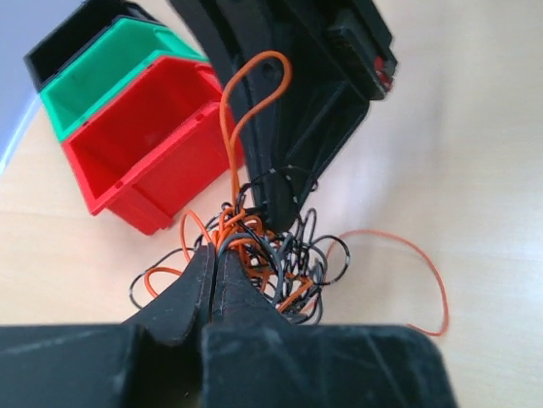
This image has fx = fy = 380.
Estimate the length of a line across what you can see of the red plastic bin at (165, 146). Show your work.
True size ≈ 12.9 cm
Opposite edges: (114, 98), (198, 193)
Apparent size = sqrt((198 - 114)^2 + (193 - 98)^2) = 127 px
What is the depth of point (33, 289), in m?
0.424
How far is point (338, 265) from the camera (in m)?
0.294
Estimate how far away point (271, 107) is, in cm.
17.3
